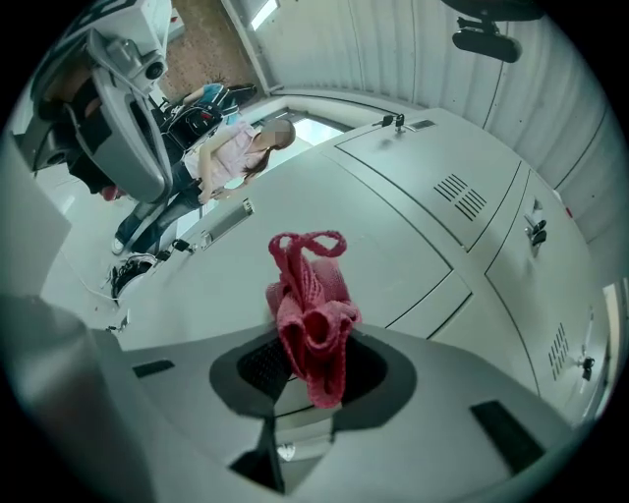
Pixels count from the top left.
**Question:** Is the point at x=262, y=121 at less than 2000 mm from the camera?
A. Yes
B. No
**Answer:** B

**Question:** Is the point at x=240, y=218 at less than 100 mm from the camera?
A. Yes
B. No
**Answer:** B

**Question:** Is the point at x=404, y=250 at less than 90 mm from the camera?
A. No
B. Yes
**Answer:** A

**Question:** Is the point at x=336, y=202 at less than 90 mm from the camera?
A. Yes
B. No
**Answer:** B

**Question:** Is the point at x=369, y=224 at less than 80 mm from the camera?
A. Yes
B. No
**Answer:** B

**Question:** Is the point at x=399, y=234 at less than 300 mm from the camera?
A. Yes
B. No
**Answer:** A

